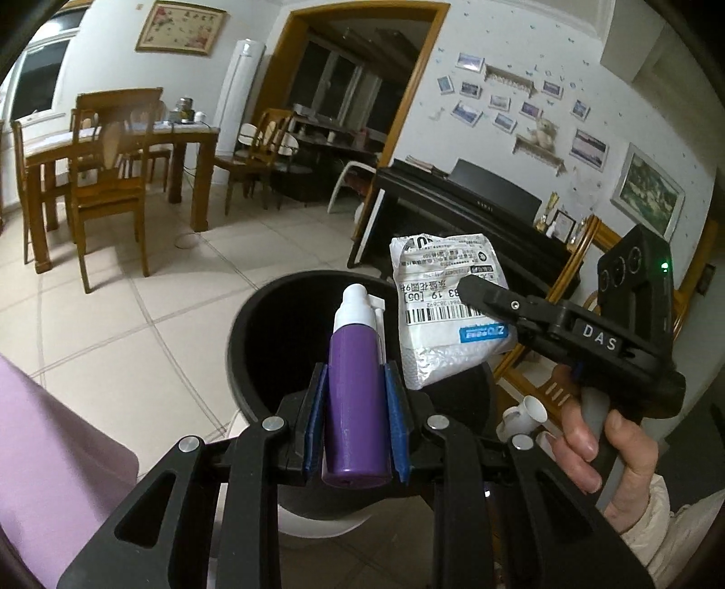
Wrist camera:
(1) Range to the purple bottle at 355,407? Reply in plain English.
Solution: 0.09 metres, roughly.
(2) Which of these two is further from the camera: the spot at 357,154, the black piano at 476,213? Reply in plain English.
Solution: I think the spot at 357,154.
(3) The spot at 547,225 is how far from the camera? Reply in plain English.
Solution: 1.44 metres from the camera.
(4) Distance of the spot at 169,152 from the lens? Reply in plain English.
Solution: Roughly 2.17 metres.
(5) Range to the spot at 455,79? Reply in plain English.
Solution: I'd estimate 1.66 metres.
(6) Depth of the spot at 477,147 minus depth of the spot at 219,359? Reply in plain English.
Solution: Around 0.65 metres, I think.
